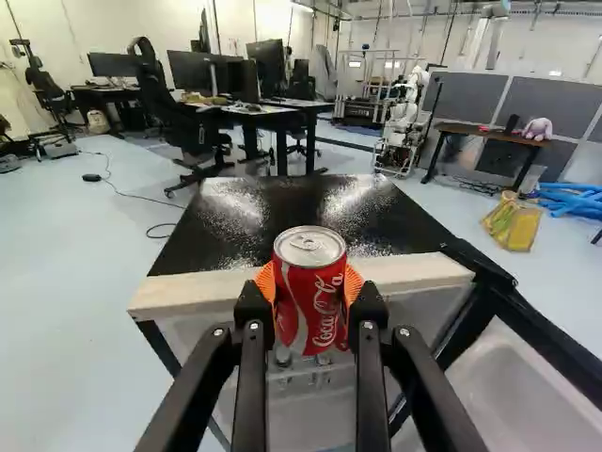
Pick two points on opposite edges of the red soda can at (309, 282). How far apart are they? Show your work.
Actual size ≈ 11.4 cm
Edges: (309, 226), (309, 354)
Size in pixels = 354 - 226 = 128 px
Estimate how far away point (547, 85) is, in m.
2.26
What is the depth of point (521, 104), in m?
2.45
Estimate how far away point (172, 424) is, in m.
0.08
